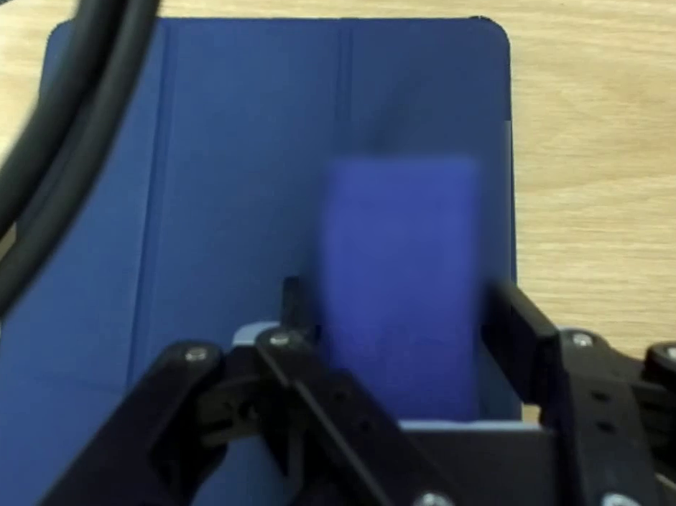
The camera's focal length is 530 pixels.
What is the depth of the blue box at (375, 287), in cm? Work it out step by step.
Actual size: about 4.7 cm
Endpoints: (320, 287), (477, 288)
Apparent size = sqrt((477 - 320)^2 + (288 - 287)^2) = 157 px
Distance = focal length * actual size / apparent size = 530 * 4.7 / 157 = 15.9 cm
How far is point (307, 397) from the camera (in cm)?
9.5
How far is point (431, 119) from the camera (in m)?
0.216
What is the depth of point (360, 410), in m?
0.091
